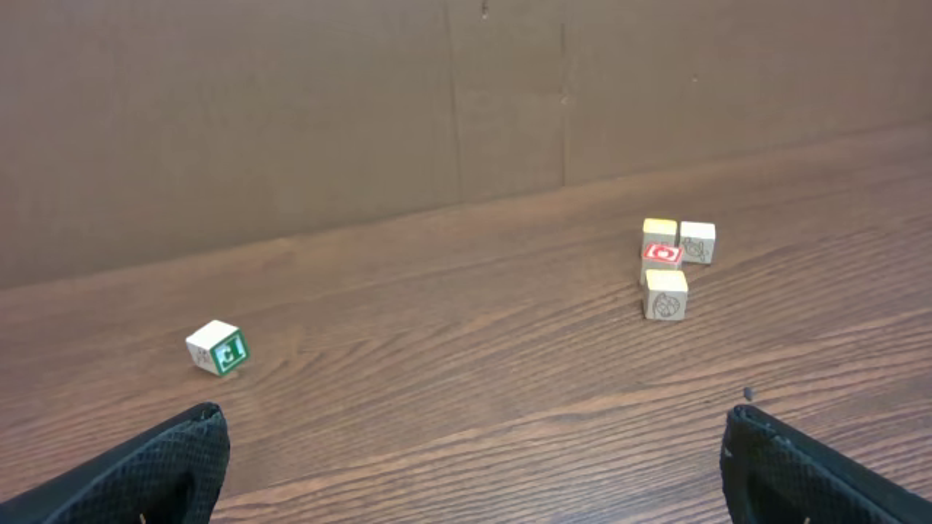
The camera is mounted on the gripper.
Measure the width of the picture cube located at (219,348) from the image. Use m. No need to be exact.
Answer:
0.04 m
Can you tell how far the picture cube located at (219,348) is from the camera? Use m. No need to be exact.
Answer:
0.36 m
